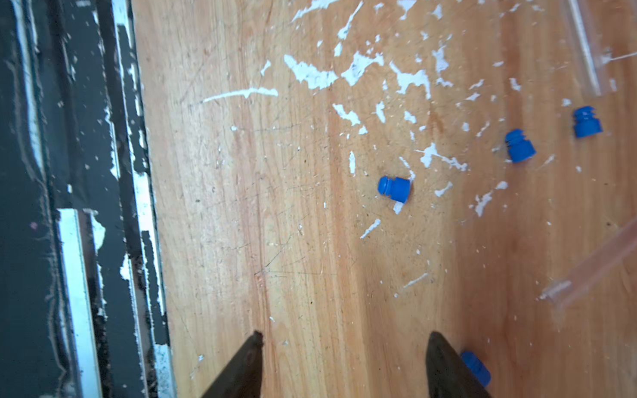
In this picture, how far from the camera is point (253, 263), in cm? It's about 21.5 centimeters away.
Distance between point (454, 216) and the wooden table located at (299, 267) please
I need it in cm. About 12.2 centimeters.
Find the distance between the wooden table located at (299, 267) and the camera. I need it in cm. 21.5 centimeters from the camera.
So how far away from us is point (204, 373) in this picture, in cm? 22.2 centimeters.
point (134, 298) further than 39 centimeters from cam no
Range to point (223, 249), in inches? It's roughly 8.4 inches from the lens.
